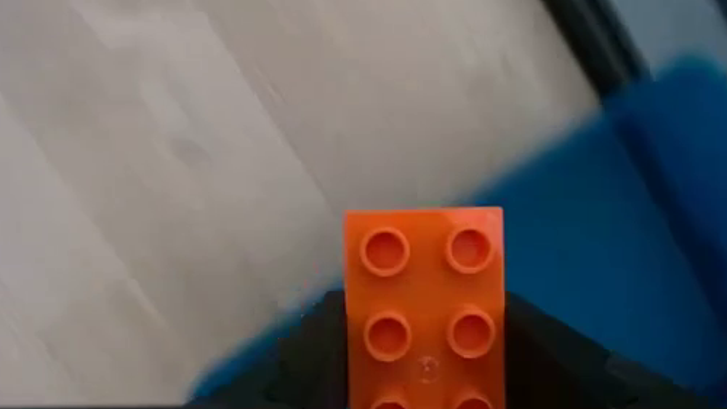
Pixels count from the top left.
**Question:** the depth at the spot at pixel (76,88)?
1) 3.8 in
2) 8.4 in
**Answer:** 2

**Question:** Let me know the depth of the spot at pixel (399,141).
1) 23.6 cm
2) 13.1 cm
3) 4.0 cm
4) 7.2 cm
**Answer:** 1

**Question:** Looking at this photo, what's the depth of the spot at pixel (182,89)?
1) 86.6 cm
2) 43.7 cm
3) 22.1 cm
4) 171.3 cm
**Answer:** 3

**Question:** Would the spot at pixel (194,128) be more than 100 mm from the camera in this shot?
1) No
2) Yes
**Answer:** 2

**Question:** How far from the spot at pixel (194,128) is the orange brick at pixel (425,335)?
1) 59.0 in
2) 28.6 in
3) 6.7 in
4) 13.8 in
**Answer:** 3

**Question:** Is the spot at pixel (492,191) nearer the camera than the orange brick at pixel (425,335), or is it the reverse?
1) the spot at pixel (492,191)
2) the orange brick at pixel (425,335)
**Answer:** 2

